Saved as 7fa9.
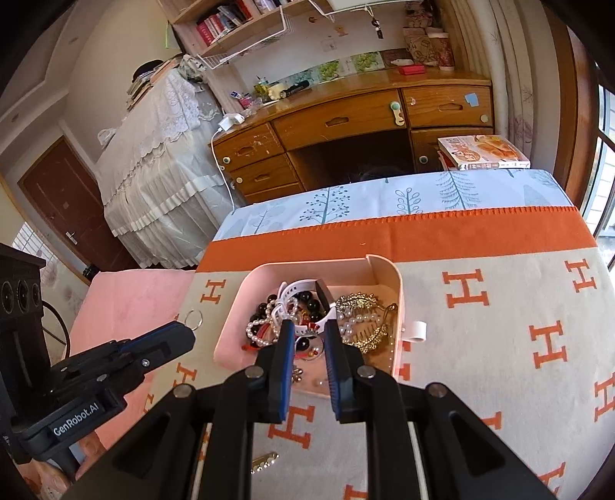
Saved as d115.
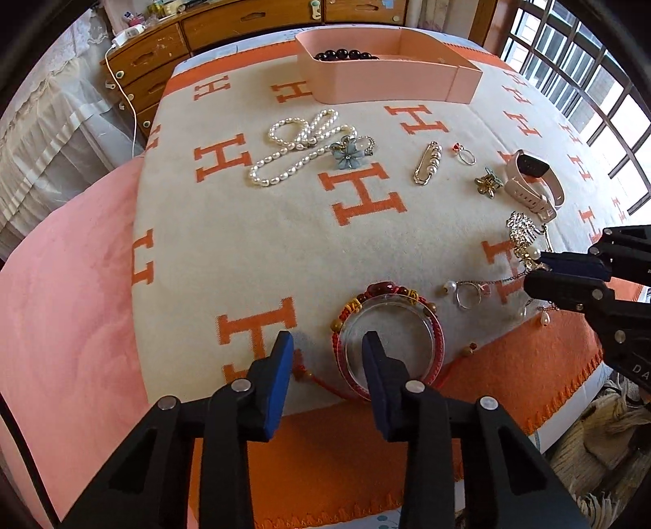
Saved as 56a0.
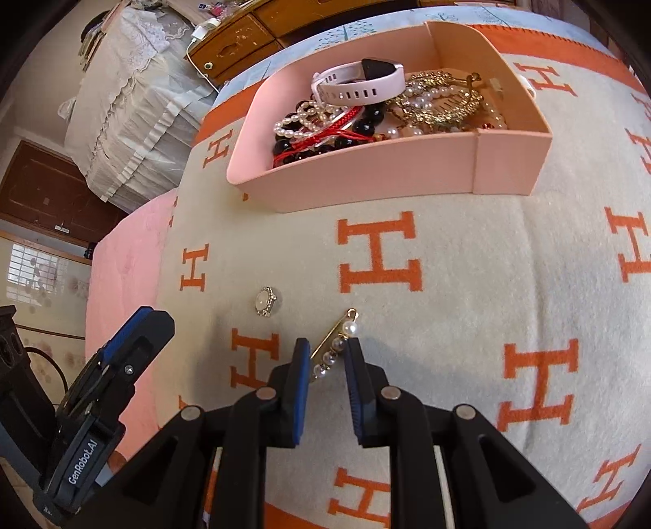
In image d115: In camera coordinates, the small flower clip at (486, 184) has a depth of 15.3 cm.
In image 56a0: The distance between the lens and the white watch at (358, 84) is 10.7 cm.
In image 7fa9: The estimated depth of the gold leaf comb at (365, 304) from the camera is 23.2 cm.
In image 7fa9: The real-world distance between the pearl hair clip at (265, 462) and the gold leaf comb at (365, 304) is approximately 19.3 cm.
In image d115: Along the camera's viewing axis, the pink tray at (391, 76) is 16.5 cm out.
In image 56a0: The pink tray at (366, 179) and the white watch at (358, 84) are 6.0 cm apart.
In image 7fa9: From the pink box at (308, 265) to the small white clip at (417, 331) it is 12.9 cm.
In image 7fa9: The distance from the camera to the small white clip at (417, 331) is 17.1 cm.
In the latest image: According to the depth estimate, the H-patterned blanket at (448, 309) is 11.0 cm from the camera.
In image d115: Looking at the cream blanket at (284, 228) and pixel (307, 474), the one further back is the cream blanket at (284, 228).
